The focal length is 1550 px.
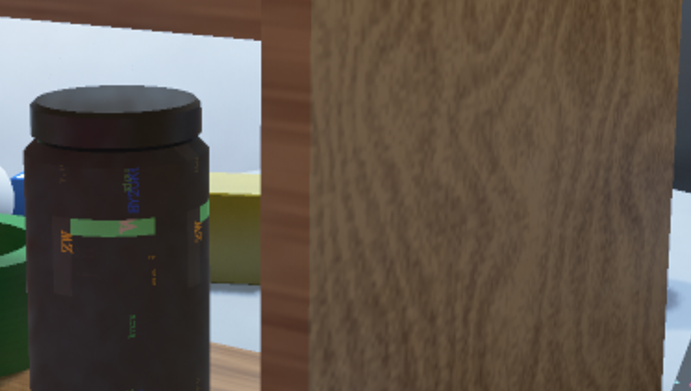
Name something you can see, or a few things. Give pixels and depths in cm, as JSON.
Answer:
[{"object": "jar", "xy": [117, 258], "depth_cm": 57.3}]

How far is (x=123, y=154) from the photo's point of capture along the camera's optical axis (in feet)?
1.867

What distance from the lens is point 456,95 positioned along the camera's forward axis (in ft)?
1.358

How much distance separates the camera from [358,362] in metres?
0.385

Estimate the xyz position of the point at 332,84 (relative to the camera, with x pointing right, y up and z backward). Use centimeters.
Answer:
(-0.3, 2.6, -35.7)

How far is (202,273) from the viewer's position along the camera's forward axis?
0.601 meters

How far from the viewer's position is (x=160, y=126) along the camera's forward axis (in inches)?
22.50

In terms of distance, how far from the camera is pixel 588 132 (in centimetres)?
50.0

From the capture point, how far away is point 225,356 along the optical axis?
0.686m

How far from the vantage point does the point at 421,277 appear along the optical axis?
409 mm
